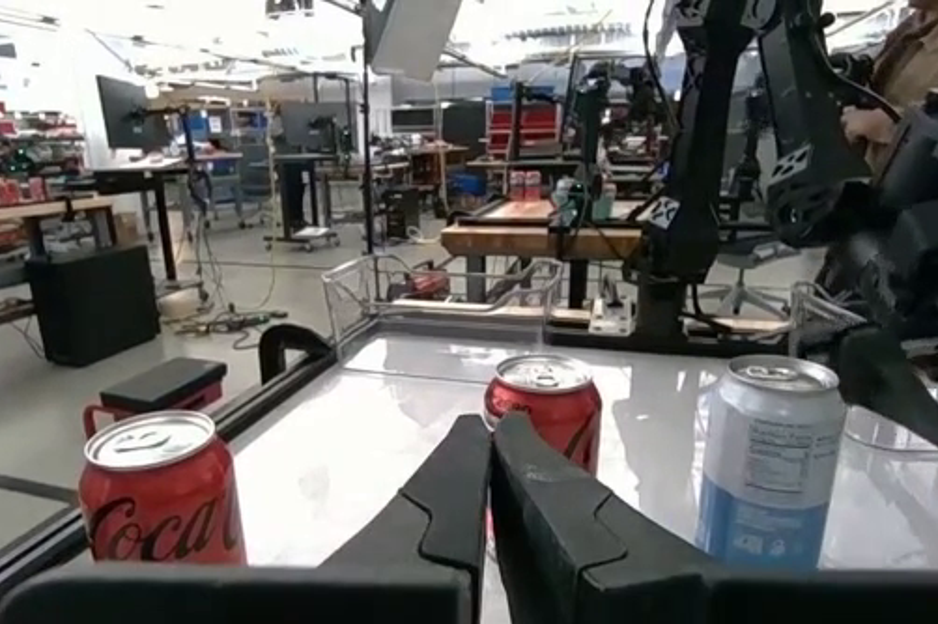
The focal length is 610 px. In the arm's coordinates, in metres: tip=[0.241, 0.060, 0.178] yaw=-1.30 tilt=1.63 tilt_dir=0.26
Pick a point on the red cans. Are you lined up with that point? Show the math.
Red cans: pixel (163, 494)
Going straight down, the gripper lands: below the picture
Gap right in the picture ≈ -0.129 m
Gap up in the picture ≈ 0.126 m
Picture right, in the arm's axes = (cos(yaw), sin(yaw)) = (cos(-1.30), sin(-1.30)) = (0.267, -0.964)
Picture up, in the arm's axes = (-sin(yaw), cos(yaw)) = (0.964, 0.267)
Move = gap right × picture right + gap up × picture up = -0.129 × (0.267, -0.964) + 0.126 × (0.964, 0.267) = (0.087, 0.158) m
Target = tip + move = (0.241, 0.060) + (0.087, 0.158) = (0.328, 0.218) m
Distance to move = √(0.087² + 0.158²) = 0.180 m
Lined up (within 0.02 m)? 0.180 ≥ 0.02, so no
